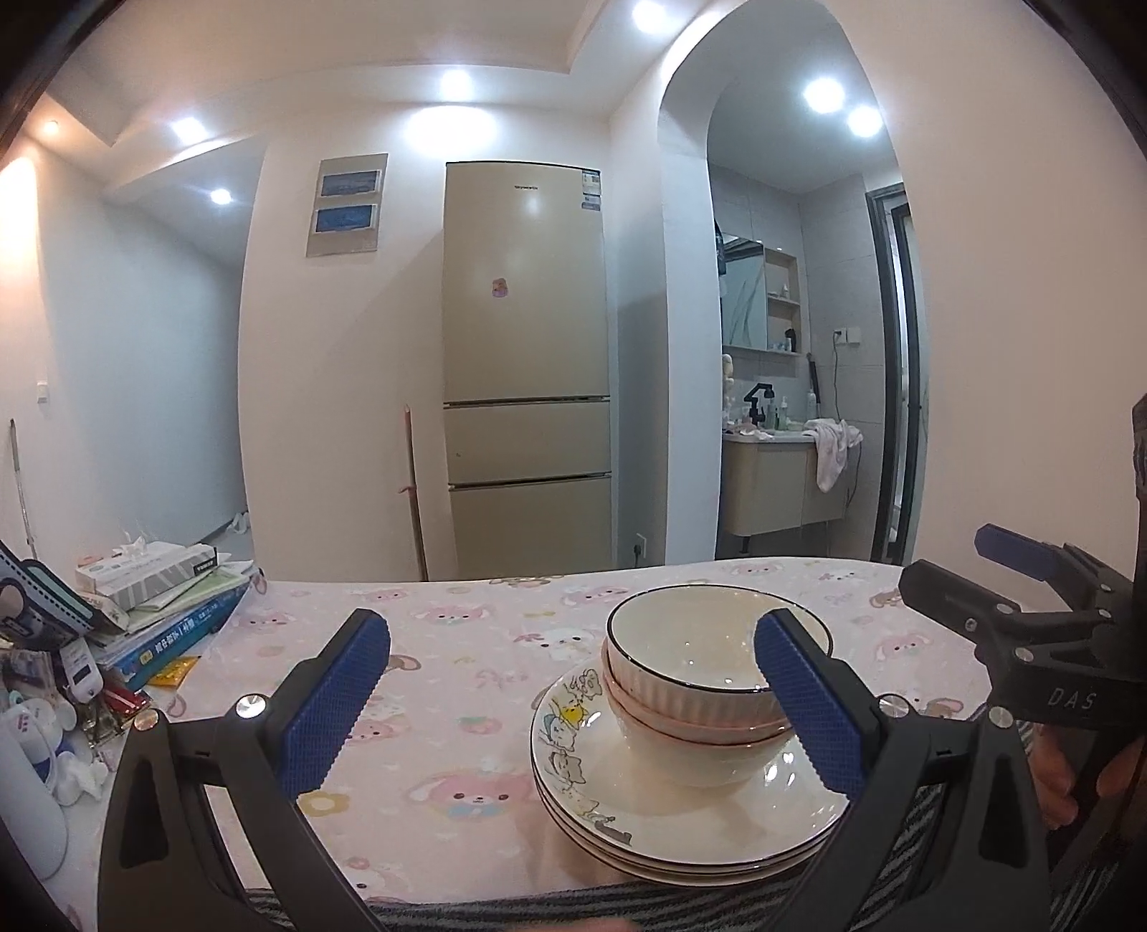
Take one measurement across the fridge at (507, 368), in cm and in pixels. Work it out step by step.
Physical size ≈ 50.3 cm
Edges: (444, 370), (607, 366)
Size in pixels = √((607 - 444)² + (370 - 366)²) = 163 px
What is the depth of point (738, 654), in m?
0.219
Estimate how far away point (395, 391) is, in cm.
163.4
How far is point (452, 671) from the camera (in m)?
0.358
